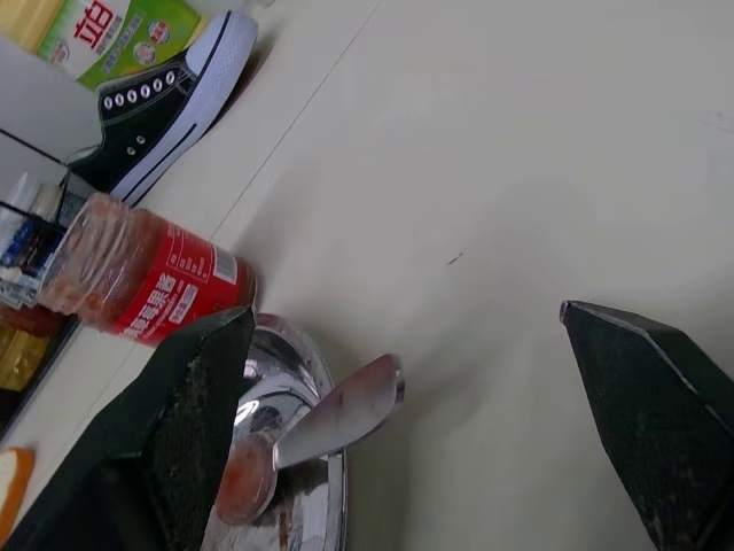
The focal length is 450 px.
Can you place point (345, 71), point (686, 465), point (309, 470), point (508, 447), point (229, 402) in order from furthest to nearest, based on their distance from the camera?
point (345, 71) > point (309, 470) > point (508, 447) > point (229, 402) > point (686, 465)

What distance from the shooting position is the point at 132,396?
62mm

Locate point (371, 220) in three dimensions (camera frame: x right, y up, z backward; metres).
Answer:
(0.004, 0.022, -0.187)

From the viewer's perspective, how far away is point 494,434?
0.357 feet

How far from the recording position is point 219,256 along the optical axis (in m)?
0.22

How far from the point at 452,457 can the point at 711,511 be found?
0.06 m

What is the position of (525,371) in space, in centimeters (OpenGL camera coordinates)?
(4.0, -2.4, -11.1)

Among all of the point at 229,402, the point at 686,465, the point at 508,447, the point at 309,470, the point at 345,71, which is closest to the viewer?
the point at 686,465

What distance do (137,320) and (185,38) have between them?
1.358ft

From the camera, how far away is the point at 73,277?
179 millimetres

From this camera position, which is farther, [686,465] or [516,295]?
[516,295]

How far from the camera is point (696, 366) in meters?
0.07

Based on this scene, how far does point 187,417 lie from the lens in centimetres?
6.6

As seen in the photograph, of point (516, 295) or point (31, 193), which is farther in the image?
point (31, 193)

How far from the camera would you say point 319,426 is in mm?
108

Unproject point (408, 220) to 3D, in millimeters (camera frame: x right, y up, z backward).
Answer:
(17, 20, -169)

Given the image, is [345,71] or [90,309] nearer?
[90,309]

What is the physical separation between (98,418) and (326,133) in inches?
8.67

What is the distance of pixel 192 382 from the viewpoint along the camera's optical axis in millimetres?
67

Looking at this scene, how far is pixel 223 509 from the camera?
0.529 feet

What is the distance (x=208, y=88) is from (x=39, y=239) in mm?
211

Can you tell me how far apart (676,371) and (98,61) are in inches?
22.49

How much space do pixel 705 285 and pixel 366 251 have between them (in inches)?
4.38
